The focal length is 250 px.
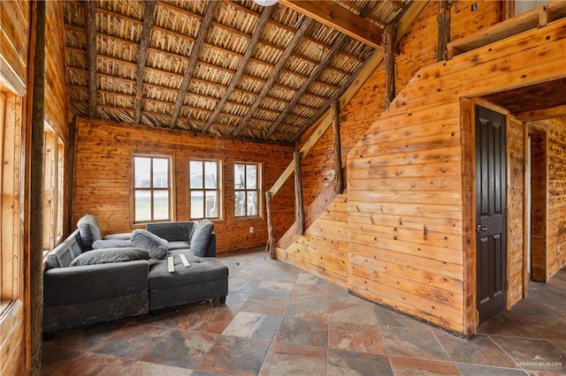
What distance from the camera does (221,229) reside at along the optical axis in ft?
19.4

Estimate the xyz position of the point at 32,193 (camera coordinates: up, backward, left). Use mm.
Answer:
(-40, -1780, 1752)

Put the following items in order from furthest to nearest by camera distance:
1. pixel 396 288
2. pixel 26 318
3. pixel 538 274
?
pixel 538 274, pixel 396 288, pixel 26 318

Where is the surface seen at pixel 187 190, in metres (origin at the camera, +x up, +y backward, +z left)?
(-0.05, -5.48, 2.06)

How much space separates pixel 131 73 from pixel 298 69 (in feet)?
9.65

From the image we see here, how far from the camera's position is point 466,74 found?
93.5 inches

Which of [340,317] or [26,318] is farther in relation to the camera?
[340,317]

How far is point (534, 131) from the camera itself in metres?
3.72

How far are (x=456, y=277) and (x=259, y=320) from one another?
78.1 inches

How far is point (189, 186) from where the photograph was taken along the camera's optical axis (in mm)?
5535

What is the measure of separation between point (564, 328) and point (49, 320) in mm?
4837

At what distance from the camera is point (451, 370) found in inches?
76.4

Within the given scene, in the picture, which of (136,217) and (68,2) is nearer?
(68,2)

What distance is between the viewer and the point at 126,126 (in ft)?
15.9

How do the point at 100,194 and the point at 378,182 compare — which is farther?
the point at 100,194

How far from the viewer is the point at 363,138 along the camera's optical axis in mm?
3268

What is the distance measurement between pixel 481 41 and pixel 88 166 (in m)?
5.80

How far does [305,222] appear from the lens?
14.8 feet

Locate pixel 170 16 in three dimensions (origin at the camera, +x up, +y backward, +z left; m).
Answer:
(2.44, -3.62, 1.60)

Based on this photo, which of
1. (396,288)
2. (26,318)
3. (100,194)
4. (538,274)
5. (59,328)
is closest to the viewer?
(26,318)

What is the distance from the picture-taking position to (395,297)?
2.90 meters

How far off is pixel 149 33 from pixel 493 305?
546 cm

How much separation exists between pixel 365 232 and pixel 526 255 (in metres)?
2.04
